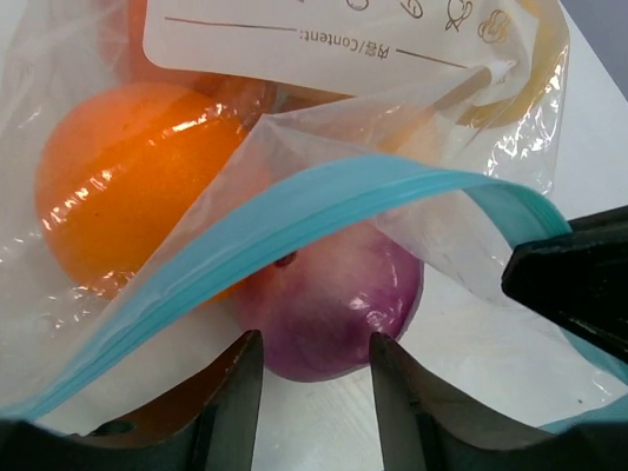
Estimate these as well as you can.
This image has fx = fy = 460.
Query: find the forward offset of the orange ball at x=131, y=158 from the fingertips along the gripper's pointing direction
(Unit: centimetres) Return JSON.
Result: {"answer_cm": 4.0}
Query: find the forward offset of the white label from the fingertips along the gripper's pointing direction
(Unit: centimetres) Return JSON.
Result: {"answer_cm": 5.3}
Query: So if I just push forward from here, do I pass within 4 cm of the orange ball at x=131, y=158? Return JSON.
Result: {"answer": false}
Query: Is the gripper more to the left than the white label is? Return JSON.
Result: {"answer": true}
